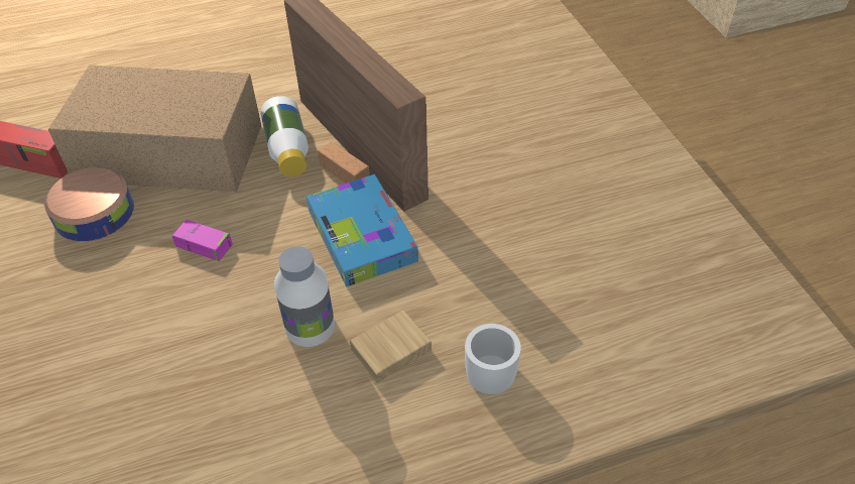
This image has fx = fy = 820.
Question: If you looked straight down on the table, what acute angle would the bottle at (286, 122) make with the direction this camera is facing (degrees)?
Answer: 14

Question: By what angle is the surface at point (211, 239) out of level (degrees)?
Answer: 0

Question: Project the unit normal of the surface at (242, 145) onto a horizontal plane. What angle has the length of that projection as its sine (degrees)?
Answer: 90

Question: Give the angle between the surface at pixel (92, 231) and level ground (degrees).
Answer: 90

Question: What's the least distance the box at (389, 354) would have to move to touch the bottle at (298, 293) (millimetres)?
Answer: 26

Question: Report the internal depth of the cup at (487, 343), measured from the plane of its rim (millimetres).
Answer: 40

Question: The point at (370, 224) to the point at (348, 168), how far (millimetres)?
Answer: 89

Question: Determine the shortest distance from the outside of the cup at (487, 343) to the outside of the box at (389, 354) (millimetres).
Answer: 36

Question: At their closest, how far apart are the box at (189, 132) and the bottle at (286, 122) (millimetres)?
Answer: 4

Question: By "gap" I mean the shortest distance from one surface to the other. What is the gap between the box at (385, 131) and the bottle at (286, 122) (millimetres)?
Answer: 19

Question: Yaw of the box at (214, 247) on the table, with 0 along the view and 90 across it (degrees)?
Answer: 66

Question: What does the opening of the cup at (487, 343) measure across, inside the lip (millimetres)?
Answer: 39

